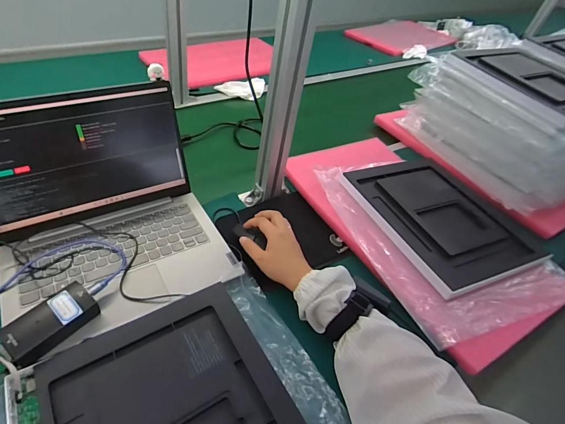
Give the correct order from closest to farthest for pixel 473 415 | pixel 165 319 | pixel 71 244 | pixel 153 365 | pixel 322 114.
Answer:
pixel 473 415 < pixel 153 365 < pixel 165 319 < pixel 71 244 < pixel 322 114

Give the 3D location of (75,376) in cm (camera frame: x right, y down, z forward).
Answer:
(-24.2, 19.3, 37.5)

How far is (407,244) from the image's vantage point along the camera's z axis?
590 mm

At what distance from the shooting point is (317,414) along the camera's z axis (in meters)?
0.415

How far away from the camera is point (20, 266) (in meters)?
0.464

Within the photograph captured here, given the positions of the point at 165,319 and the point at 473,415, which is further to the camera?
the point at 165,319

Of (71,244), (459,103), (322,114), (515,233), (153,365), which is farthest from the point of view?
(322,114)

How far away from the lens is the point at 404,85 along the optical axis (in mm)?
923

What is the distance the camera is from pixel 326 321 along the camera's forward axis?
474mm

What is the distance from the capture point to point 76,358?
1.271 feet

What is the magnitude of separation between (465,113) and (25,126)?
0.846m

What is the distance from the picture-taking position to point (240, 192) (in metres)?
0.693

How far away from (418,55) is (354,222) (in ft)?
3.454

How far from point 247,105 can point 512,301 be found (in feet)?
2.540

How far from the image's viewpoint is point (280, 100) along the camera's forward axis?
537 mm

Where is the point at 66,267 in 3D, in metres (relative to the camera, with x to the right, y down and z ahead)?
(-0.324, 0.084, 0.480)

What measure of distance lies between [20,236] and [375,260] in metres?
0.569

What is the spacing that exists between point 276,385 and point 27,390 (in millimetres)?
290

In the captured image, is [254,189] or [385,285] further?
[254,189]

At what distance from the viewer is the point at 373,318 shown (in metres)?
0.451

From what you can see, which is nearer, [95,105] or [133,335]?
[133,335]

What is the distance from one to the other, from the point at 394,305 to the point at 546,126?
0.457 m

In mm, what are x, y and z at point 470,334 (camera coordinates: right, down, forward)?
(254, 167, 491)
